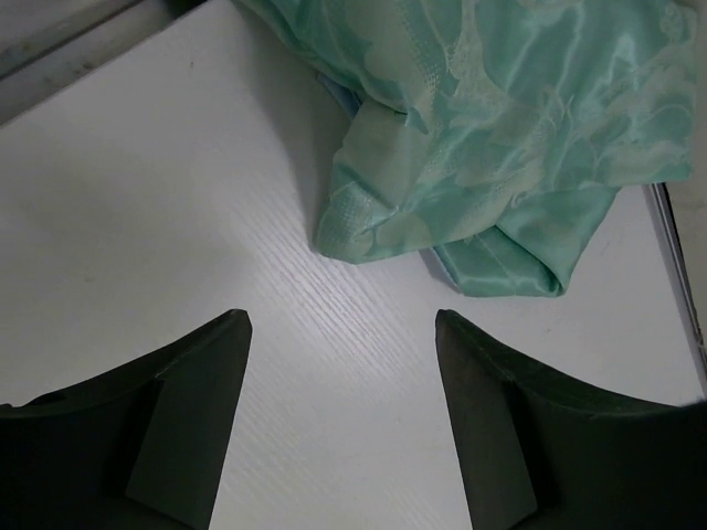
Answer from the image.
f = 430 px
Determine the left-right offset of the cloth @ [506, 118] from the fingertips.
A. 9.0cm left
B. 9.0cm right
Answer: B
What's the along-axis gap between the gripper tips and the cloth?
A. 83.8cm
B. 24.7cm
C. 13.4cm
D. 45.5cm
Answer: C
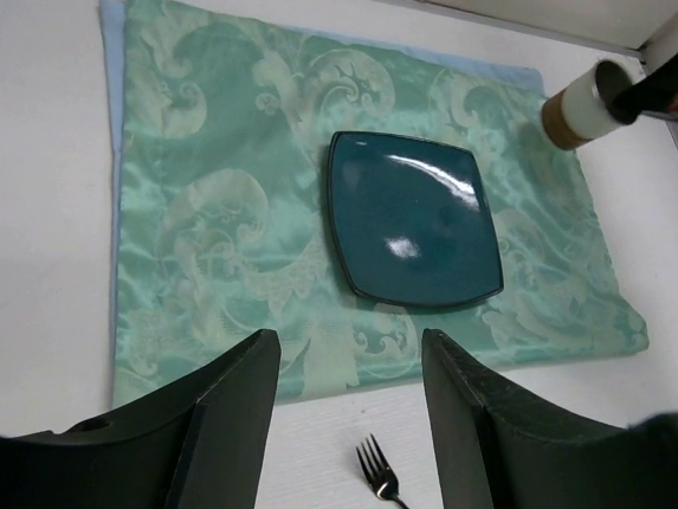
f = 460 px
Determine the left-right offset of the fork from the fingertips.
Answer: 1.9cm right.
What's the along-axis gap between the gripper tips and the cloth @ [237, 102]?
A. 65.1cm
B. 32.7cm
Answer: B
